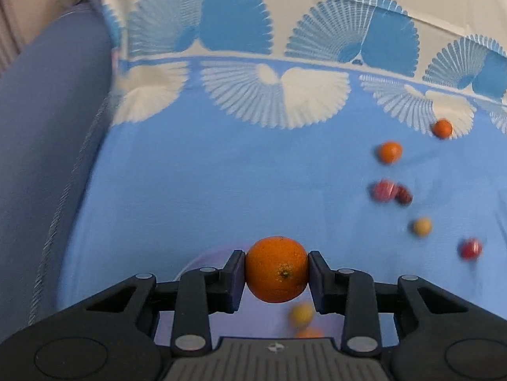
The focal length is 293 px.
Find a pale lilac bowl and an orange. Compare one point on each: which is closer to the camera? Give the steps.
Pale lilac bowl: at (208, 259), depth: about 30.5 cm
Orange: at (277, 269), depth: about 13.2 cm
Compare the depths: 13.2 < 30.5
Closer: orange
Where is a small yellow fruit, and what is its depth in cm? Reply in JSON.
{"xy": [302, 314], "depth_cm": 28.0}
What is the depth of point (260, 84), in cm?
49.5
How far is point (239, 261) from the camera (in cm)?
12.9
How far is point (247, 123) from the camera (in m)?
0.452
